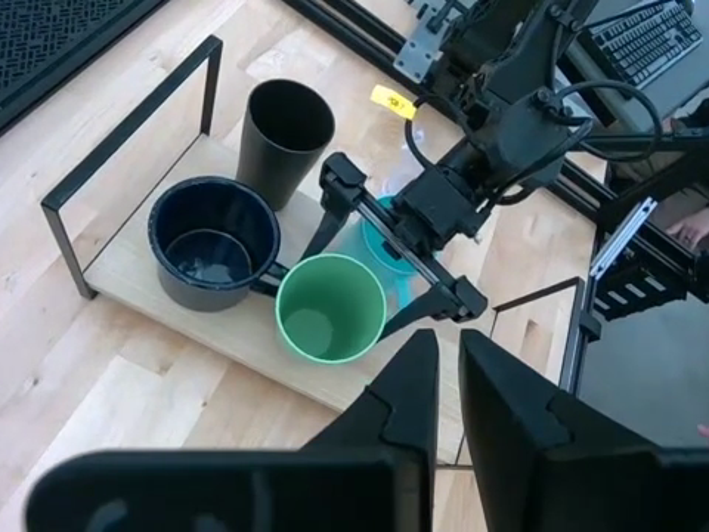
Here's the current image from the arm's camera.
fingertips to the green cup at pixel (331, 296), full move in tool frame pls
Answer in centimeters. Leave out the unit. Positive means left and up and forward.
7.9, -11.8, 31.0
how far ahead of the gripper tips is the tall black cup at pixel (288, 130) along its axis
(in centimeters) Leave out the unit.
38.9
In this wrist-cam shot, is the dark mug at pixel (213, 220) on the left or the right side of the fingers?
left
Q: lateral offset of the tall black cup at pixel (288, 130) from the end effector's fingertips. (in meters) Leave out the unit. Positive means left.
0.126
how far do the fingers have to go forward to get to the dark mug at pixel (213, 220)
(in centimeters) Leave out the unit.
34.8
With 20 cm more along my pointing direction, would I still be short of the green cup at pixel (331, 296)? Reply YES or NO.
YES
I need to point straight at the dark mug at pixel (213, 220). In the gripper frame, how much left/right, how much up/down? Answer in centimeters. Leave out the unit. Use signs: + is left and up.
19.5, -5.6
